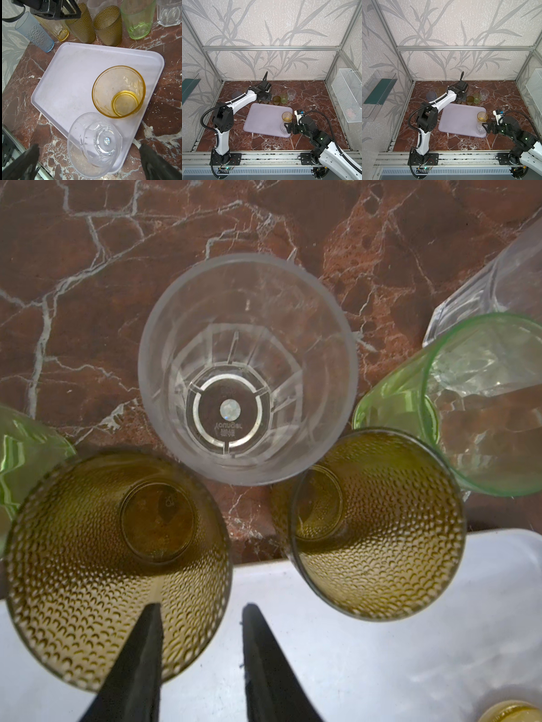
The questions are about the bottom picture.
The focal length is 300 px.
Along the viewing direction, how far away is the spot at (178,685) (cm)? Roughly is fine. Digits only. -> 18
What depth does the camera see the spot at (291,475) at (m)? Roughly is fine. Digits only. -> 0.12
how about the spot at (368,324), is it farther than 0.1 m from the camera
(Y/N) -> Y
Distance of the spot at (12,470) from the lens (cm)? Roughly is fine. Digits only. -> 10
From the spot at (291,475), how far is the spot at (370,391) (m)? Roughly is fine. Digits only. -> 0.12
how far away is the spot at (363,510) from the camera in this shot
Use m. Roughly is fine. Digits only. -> 0.20
